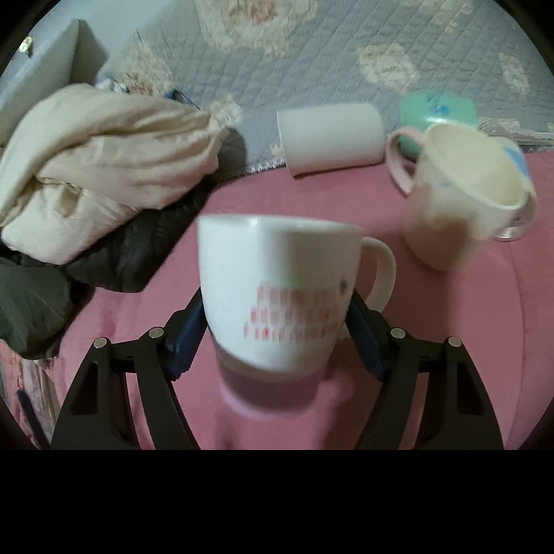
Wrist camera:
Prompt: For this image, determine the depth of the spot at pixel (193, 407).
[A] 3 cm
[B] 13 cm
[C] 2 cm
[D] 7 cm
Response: [B]

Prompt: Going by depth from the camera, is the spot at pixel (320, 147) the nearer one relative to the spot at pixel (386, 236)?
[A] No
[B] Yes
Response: [A]

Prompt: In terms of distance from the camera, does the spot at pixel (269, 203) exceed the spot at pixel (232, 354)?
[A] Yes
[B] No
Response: [A]

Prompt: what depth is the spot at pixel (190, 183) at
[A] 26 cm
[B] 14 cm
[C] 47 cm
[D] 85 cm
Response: [A]

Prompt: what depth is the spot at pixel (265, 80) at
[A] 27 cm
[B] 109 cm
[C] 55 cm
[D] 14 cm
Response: [A]

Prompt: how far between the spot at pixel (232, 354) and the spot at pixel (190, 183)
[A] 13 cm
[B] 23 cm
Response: [B]

